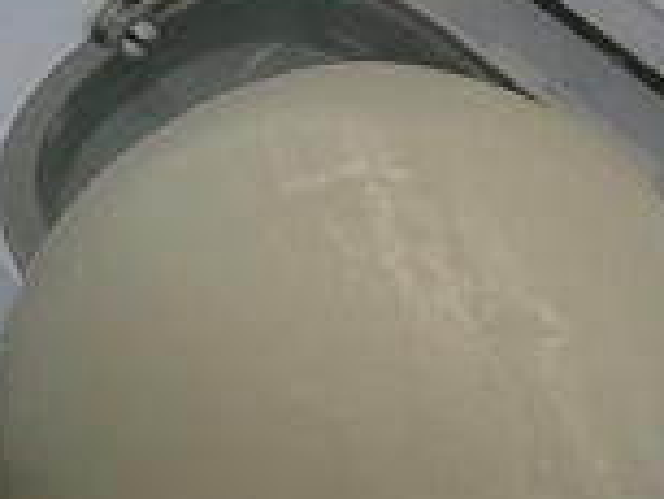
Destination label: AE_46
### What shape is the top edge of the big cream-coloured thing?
Its top edge is a smooth, rounded arc.

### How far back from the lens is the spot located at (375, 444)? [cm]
It's 7 centimetres away.

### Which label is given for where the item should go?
AE_46

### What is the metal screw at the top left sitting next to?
A grey curved rim

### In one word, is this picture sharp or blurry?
Blurry

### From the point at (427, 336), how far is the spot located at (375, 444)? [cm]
Somewhere around 1 centimetre.

